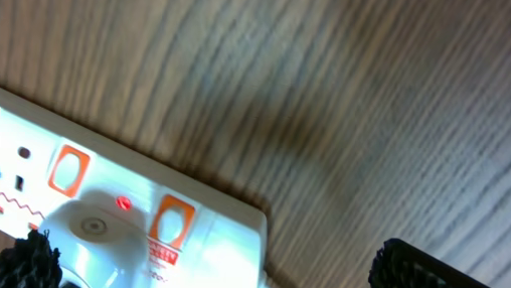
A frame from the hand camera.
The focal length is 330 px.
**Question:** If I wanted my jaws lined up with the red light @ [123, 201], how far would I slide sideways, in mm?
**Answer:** left 46 mm

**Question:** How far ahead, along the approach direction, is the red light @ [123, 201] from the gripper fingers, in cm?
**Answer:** 4.9 cm

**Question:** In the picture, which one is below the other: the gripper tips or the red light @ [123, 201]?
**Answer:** the gripper tips

